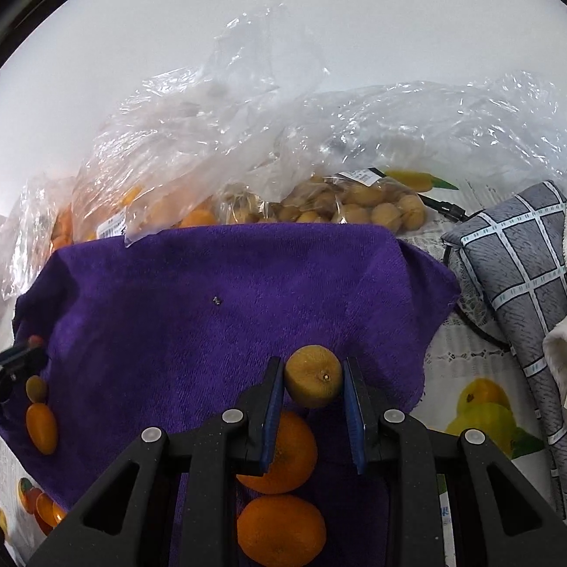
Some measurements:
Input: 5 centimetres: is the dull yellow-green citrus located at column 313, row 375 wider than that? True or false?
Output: False
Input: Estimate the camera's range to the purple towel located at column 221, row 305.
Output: 16.9 centimetres
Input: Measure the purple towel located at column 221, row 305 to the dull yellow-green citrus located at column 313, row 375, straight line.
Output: 9.1 centimetres
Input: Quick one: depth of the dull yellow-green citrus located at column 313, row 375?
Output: 10.7 centimetres
